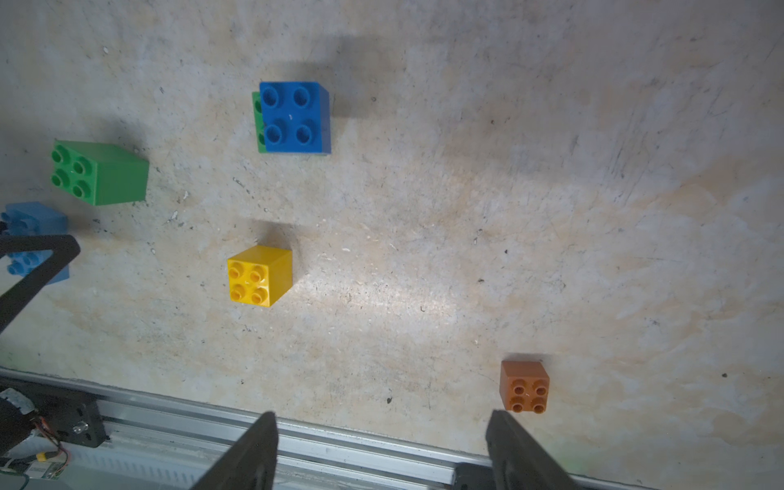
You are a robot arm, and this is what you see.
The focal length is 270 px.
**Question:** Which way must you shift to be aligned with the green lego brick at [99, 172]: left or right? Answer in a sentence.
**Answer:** To bring the tool in line with the green lego brick at [99, 172], nudge it left.

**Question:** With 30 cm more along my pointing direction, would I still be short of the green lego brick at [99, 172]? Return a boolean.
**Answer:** false

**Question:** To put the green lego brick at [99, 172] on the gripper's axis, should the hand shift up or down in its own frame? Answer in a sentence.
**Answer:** In the gripper frame, pointing straight at the green lego brick at [99, 172] requires the gripper to move up.

